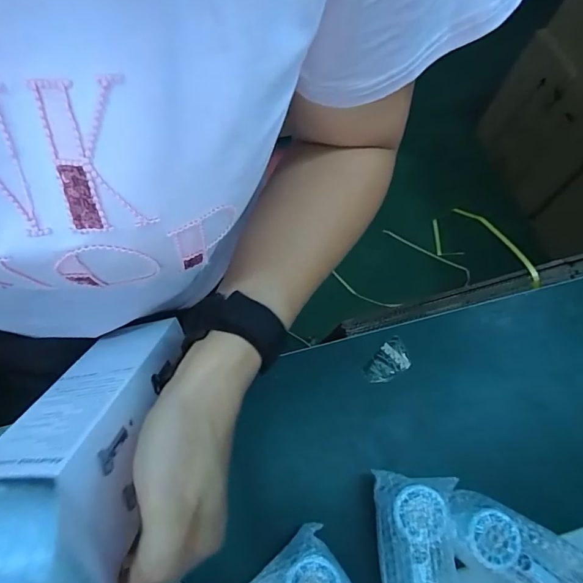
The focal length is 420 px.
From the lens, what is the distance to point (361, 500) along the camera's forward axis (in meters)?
0.506

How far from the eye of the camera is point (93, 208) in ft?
0.532

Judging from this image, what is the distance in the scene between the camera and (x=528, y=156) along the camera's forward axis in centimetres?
156.1

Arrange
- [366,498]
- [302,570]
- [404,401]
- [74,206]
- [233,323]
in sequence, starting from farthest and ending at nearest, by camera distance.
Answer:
[404,401] > [366,498] > [302,570] > [233,323] > [74,206]

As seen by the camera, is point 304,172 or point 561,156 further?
point 561,156

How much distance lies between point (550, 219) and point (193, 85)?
5.169 feet

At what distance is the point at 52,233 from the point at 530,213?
1679 mm

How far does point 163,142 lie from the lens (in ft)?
0.511

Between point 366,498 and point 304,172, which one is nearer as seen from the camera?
point 304,172

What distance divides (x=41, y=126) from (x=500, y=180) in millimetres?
1851

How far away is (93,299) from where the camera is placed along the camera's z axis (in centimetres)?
24.6

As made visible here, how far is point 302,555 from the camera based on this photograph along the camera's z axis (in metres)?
0.404

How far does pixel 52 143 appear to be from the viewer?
0.153 meters

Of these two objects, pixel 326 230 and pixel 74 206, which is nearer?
pixel 74 206

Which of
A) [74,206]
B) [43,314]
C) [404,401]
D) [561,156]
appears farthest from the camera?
[561,156]

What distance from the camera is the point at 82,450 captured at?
20.7 centimetres

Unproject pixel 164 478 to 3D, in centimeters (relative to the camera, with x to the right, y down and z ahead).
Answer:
(-5.8, 8.5, 17.9)

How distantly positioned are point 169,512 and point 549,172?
162.4 cm

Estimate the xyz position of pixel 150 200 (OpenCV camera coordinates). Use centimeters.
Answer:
(-5.7, -3.6, 16.6)

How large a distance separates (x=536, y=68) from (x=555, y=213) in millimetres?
501

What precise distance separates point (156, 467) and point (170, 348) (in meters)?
0.138

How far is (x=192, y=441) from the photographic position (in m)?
0.193

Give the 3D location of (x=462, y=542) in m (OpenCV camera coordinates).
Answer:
(0.174, 0.259, 0.427)
